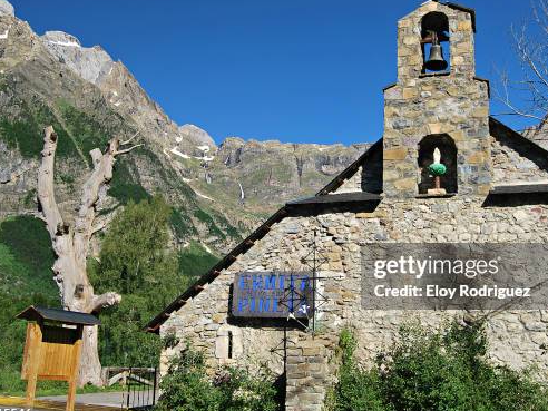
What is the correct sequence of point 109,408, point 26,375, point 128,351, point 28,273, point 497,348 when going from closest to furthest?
point 26,375, point 497,348, point 109,408, point 128,351, point 28,273

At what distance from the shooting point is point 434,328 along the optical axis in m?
13.0

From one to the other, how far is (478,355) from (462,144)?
15.3 ft

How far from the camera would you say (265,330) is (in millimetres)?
14164

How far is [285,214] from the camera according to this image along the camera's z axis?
48.2 feet

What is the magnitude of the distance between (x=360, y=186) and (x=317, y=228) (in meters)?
1.57

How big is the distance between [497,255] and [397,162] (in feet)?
10.1

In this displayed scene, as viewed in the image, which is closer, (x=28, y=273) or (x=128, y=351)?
(x=128, y=351)

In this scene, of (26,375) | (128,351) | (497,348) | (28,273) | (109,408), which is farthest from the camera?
(28,273)

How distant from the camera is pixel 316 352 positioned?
483 inches

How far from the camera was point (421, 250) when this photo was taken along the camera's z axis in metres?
13.5

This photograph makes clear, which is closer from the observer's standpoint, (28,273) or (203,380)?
(203,380)

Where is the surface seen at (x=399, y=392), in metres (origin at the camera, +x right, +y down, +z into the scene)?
(2.51, 3.75, 11.91)

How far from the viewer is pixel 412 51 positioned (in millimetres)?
14276

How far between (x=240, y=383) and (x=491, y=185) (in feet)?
23.6

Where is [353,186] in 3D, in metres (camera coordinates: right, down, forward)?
(1.99, -0.47, 14.85)

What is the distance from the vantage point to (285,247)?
1448 cm

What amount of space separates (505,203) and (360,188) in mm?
3461

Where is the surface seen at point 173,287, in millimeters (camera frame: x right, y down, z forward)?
(-6108, 5005, 36653)

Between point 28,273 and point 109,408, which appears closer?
point 109,408

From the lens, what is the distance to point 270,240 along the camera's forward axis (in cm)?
1466

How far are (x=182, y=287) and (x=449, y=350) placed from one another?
87.9 feet

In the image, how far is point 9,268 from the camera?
252ft
